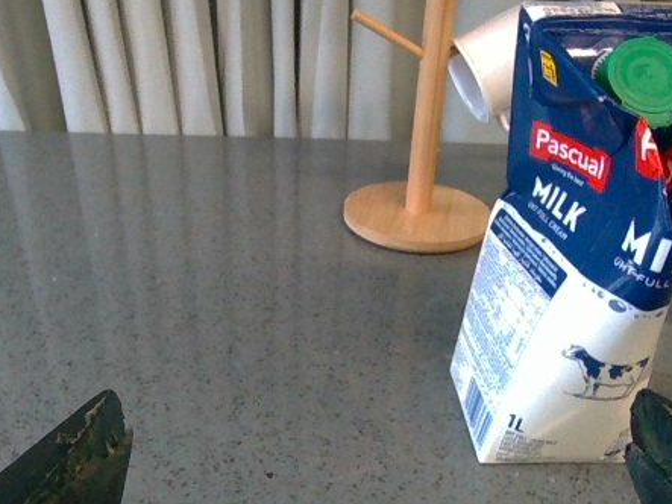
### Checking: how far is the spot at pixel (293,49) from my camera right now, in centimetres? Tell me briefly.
Seen from the camera, the spot at pixel (293,49) lies at a depth of 67.9 centimetres.

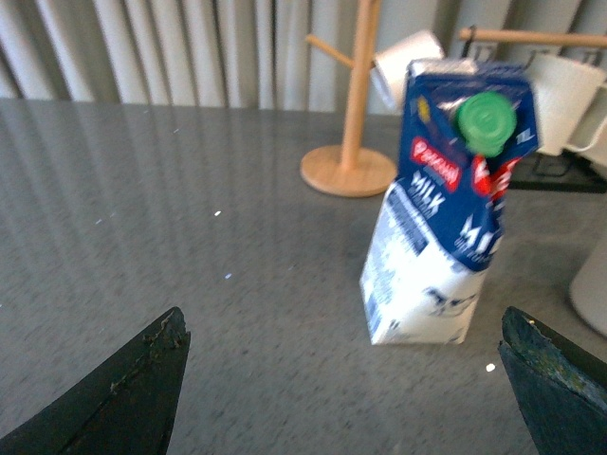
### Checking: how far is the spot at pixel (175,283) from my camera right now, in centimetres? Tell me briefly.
Seen from the camera, the spot at pixel (175,283) lies at a depth of 34.0 centimetres.

